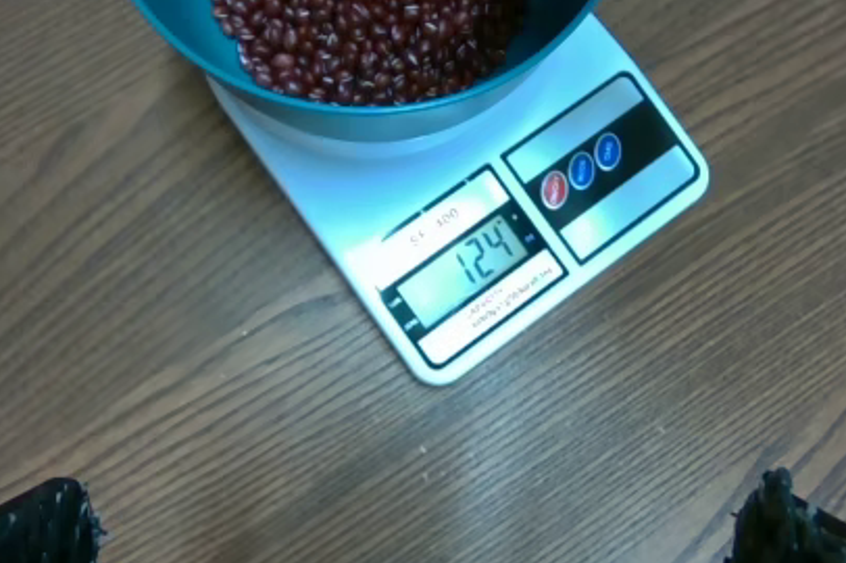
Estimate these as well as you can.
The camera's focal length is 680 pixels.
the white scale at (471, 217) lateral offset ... 0.7 in right
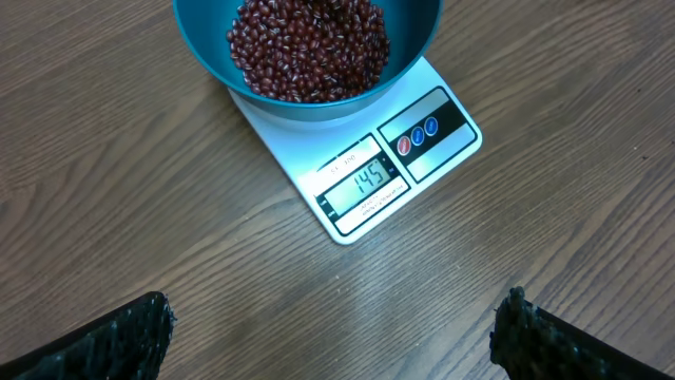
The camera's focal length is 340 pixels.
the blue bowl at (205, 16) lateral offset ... 3.6 in left
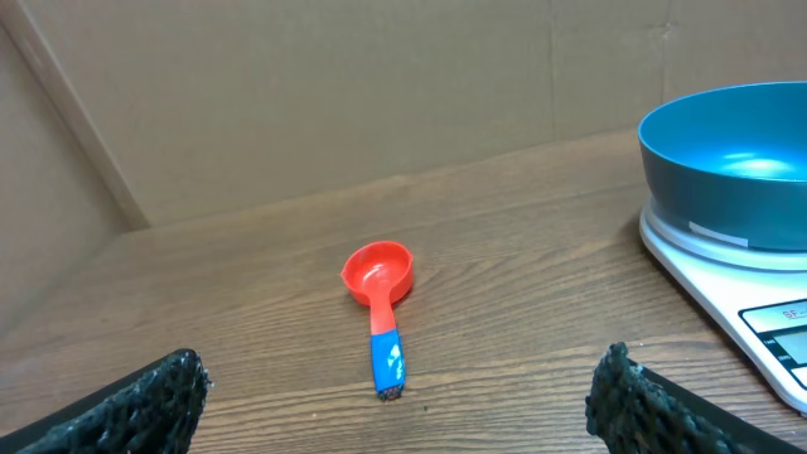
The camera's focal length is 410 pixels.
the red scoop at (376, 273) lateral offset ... 1.1 in left
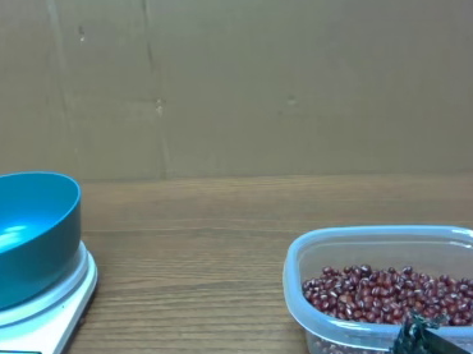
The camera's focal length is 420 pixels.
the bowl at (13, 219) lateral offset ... 7.7 in left
